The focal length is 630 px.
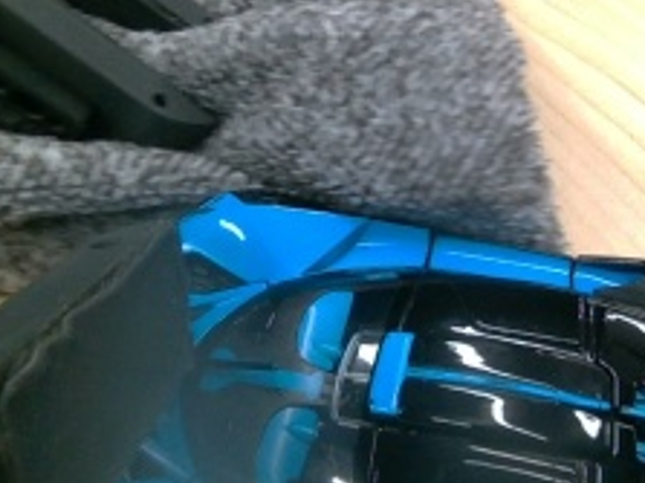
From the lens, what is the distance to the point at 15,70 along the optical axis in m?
0.11

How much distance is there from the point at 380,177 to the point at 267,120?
23 mm

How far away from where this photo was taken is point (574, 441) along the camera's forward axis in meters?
0.08

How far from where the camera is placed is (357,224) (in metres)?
0.11

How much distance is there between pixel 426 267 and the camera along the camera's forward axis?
0.10 metres

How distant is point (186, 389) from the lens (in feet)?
0.29

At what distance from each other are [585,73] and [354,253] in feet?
0.31

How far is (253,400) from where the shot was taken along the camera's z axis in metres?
0.09

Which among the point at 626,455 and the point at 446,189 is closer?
the point at 626,455

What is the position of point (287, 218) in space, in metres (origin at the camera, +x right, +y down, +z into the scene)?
(-0.005, -0.004, 0.111)

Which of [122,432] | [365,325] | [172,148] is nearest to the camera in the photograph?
[122,432]

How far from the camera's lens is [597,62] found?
0.519 feet

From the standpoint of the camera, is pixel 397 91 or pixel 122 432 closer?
pixel 122 432

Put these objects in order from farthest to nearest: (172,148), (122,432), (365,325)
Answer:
1. (172,148)
2. (365,325)
3. (122,432)

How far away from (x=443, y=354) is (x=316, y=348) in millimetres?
19

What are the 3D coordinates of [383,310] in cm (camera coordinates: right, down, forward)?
(1.0, 1.1, 9.7)

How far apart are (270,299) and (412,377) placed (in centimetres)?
3.0

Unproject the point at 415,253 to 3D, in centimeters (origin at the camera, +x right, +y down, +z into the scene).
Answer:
(1.6, 0.2, 10.6)

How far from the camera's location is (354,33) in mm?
107

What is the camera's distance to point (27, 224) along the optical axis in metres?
0.12

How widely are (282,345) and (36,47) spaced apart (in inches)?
2.52

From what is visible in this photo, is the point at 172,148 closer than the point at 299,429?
No

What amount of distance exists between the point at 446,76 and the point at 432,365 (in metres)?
0.05
